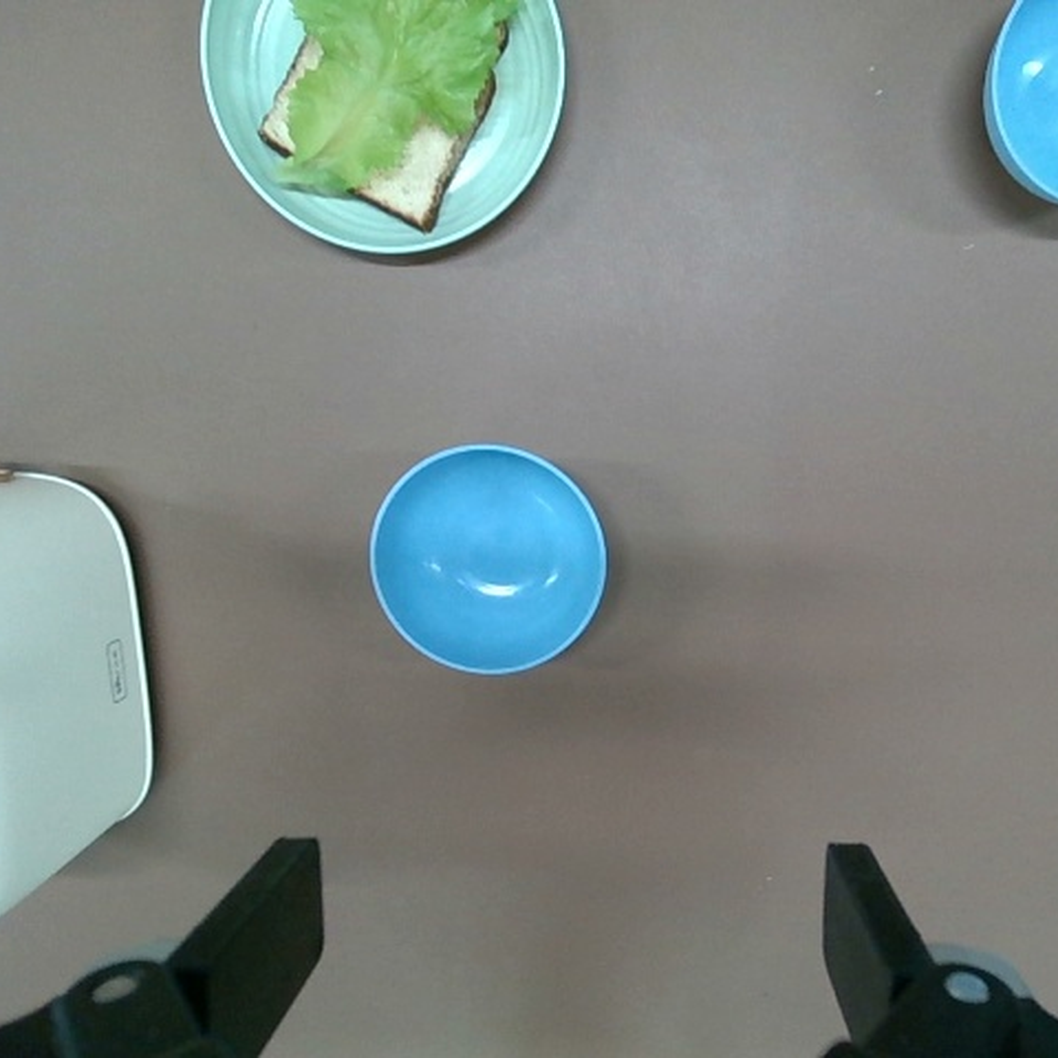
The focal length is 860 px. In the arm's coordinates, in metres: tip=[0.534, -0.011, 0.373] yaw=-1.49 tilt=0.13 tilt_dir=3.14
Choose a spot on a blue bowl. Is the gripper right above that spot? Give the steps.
Blue bowl: at (483, 541)
Where the gripper would land: (620, 507)
Gap right in the picture ≈ -0.085 m
Gap up in the picture ≈ -0.017 m
Picture right, in the arm's axes = (cos(yaw), sin(yaw)) = (cos(-1.49), sin(-1.49)) = (0.081, -0.997)
Picture up, in the arm's axes = (-sin(yaw), cos(yaw)) = (0.997, 0.081)
Move = gap right × picture right + gap up × picture up = -0.085 × (0.081, -0.997) + (-0.017) × (0.997, 0.081) = (-0.024, 0.083) m
Goal = tip + move = (0.534, -0.011) + (-0.024, 0.083) = (0.510, 0.072) m
Length of the move = √((-0.024)² + 0.083²) = 0.086 m
Lined up (within 0.02 m)? 0.086 ≥ 0.02, so no
